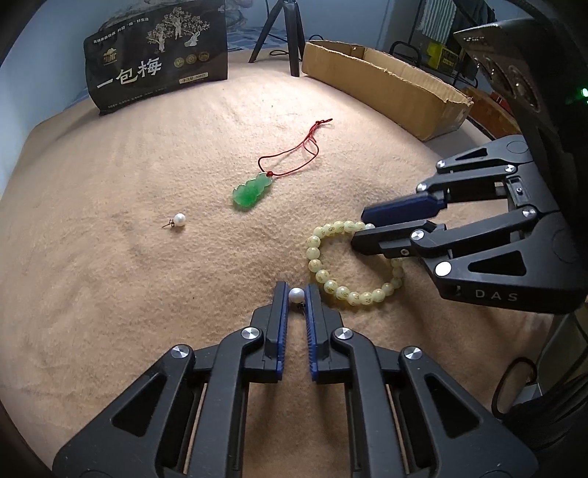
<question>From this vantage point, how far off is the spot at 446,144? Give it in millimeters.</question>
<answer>Estimated at 247mm.</answer>
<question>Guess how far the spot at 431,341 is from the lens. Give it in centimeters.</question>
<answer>Around 10.9cm.</answer>
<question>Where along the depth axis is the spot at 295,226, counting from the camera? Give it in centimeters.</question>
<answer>14.5cm from the camera.</answer>
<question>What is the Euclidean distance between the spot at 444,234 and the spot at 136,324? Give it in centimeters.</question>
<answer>It's about 16.9cm.</answer>
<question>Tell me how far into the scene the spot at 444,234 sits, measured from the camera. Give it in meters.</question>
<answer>Estimated at 0.091m.</answer>
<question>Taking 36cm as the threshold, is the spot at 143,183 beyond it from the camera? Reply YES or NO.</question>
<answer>NO</answer>
